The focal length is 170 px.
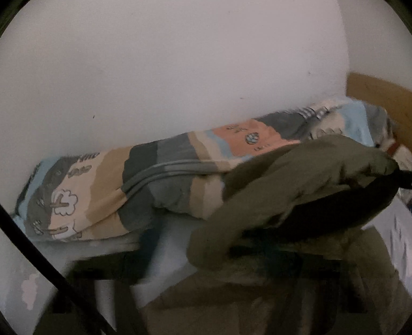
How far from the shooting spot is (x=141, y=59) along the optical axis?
57.0cm

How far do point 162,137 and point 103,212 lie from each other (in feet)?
1.637

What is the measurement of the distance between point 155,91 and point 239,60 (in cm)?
41.4

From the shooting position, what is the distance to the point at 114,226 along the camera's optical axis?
1.146 ft

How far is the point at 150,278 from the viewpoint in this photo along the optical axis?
27.6 centimetres

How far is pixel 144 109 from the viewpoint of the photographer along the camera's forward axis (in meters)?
0.691

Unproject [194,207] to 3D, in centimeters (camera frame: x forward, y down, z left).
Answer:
(36.0, 8.8, 2.6)

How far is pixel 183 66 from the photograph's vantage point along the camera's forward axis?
2.045ft

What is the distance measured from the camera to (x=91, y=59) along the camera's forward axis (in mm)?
502

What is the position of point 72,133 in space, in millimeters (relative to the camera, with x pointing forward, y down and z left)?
(655, -188, 717)

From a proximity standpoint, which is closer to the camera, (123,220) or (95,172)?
(123,220)

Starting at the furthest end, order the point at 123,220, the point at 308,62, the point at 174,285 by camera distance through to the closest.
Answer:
the point at 308,62 → the point at 123,220 → the point at 174,285

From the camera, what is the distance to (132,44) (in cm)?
52.2

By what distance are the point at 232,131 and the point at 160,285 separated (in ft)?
1.656

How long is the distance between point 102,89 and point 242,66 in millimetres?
669

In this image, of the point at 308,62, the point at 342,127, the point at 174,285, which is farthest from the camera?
the point at 308,62

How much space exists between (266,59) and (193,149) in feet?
1.991

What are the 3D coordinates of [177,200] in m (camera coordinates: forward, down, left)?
(0.369, 0.074, 0.064)

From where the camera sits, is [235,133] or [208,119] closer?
[235,133]

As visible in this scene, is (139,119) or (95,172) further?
(139,119)

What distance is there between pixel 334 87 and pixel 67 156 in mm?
1718

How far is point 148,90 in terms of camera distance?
651 millimetres

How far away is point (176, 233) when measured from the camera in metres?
0.384
